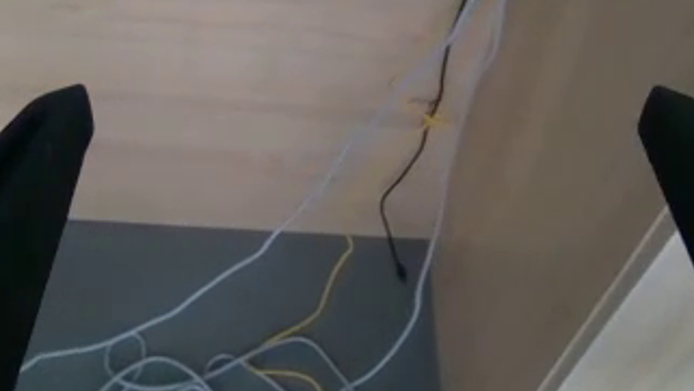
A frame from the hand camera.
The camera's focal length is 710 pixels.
Tell me how far into the scene point (x=176, y=119) sits, measured from the camera.
A) 115.7cm
B) 168.9cm
Answer: A
What distance separates point (x=690, y=344) from the camera?
A) 68.8cm
B) 124.2cm
Answer: A
Need depth of point (x=262, y=33) from the camera.
A) 102.4cm
B) 197.0cm
Answer: A
Compute the norm of the vector from point (x=284, y=89) to point (x=176, y=119).
A) 12.3cm
B) 18.9cm
C) 29.0cm
Answer: B
Compute the norm of the vector from point (x=338, y=225) to point (x=262, y=33).
A) 45.2cm
B) 21.7cm
Answer: A
What is the direct line distance between point (x=202, y=122) and point (x=690, y=344)?
A) 45.4cm
B) 16.1cm
C) 27.1cm
D) 76.2cm
Answer: D
Identify whichever of point (x=338, y=225) and point (x=202, y=122) lies farther from the camera.
A) point (x=338, y=225)
B) point (x=202, y=122)
Answer: A
